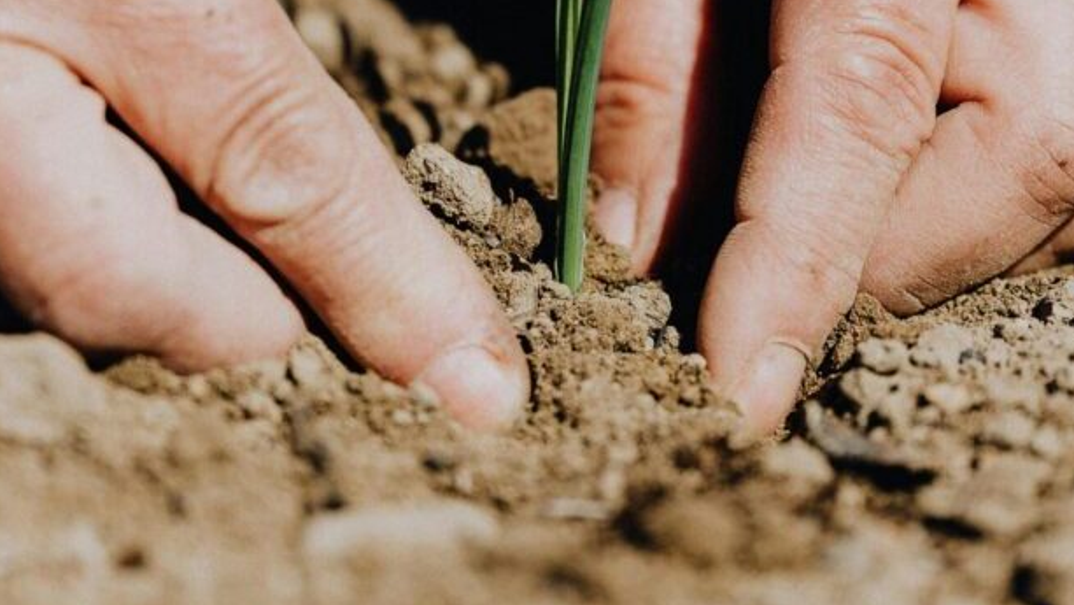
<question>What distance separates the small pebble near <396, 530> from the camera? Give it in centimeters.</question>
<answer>Approx. 27.2cm</answer>
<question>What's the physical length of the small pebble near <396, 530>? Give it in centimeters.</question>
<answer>Approx. 2.2cm</answer>
